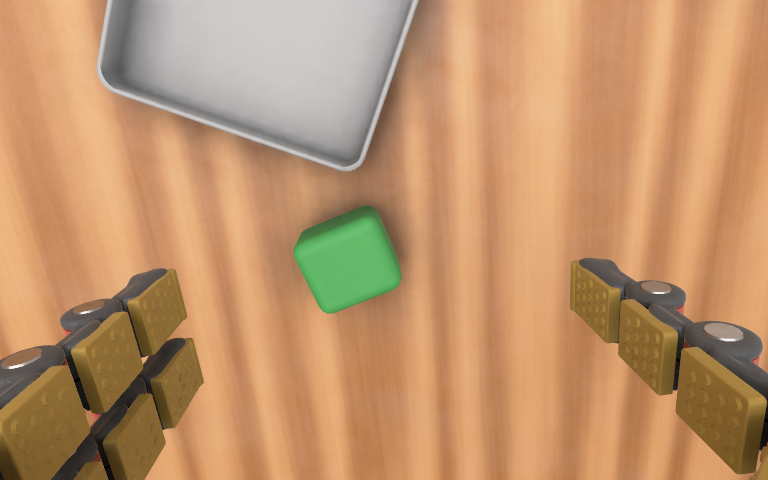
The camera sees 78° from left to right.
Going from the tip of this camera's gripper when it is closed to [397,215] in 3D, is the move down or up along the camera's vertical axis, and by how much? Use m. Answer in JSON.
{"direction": "up", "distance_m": 0.039}

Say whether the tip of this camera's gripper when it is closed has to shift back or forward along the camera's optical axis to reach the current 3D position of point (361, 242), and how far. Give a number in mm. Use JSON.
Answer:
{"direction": "forward", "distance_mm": 108}

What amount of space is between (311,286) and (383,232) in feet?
0.176

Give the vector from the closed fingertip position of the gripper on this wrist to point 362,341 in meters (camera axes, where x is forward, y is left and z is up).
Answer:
(0.172, 0.014, -0.049)

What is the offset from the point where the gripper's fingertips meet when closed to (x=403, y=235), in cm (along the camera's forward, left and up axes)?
(14.9, -1.4, 2.6)

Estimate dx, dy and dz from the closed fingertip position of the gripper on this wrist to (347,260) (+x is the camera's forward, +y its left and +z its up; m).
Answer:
(0.111, 0.020, 0.011)

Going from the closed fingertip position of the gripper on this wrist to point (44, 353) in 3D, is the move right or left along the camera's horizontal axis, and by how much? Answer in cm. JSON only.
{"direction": "left", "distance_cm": 7.5}

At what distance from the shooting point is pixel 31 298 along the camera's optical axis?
1.052ft

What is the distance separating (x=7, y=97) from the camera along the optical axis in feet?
0.925

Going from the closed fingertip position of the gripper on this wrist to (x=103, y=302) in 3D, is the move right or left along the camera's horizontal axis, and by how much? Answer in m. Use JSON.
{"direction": "left", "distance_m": 0.076}

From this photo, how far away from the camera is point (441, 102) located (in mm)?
292

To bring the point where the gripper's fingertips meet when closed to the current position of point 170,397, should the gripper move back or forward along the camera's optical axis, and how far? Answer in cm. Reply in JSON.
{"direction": "back", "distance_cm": 2.0}

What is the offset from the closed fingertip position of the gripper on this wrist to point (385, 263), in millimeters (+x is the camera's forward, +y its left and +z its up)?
(113, -2, 9)

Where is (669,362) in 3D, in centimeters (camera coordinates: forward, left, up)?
(11.7, -7.0, -3.0)

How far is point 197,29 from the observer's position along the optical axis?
272 mm

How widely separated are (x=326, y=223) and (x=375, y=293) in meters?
0.053

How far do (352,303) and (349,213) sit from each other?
5.5 cm

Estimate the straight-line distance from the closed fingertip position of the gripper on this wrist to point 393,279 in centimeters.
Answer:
11.7

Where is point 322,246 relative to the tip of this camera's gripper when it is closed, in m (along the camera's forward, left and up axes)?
(0.108, 0.034, 0.019)

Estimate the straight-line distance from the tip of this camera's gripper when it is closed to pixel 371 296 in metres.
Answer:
0.121
